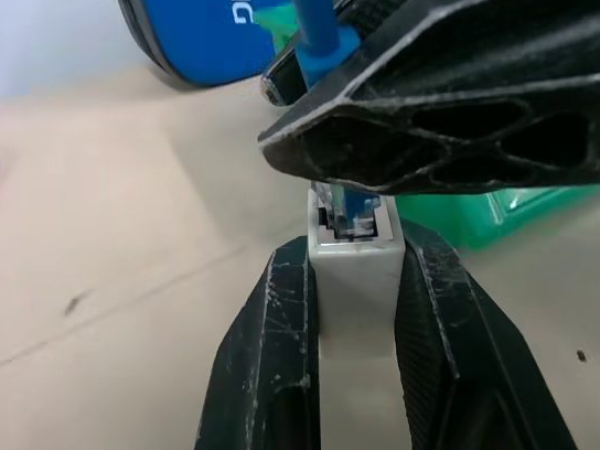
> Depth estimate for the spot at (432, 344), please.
2.4 inches
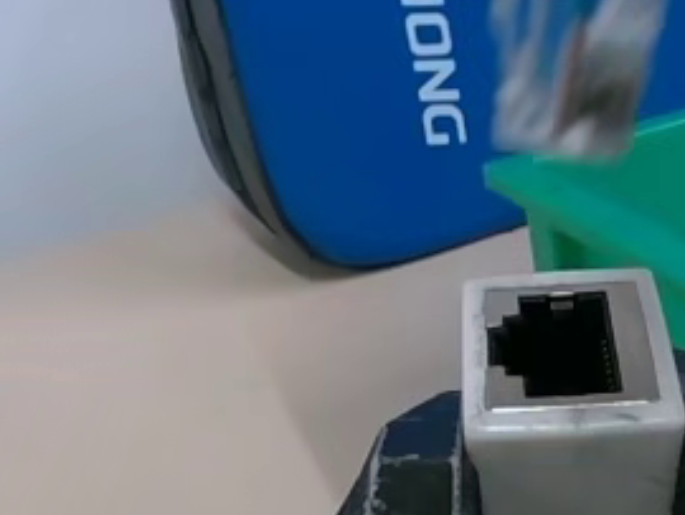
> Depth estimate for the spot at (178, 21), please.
16.5 inches
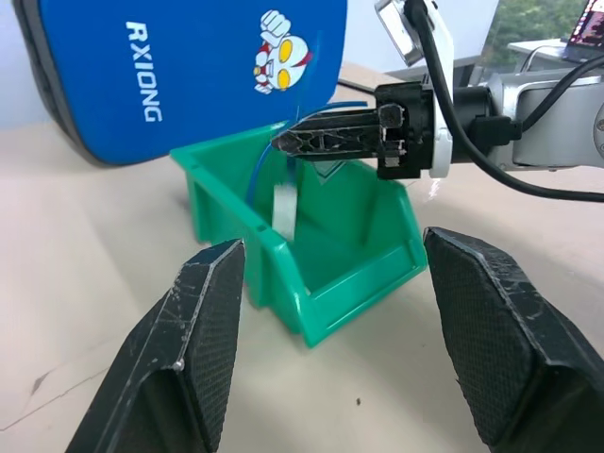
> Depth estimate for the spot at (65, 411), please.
7.8 inches
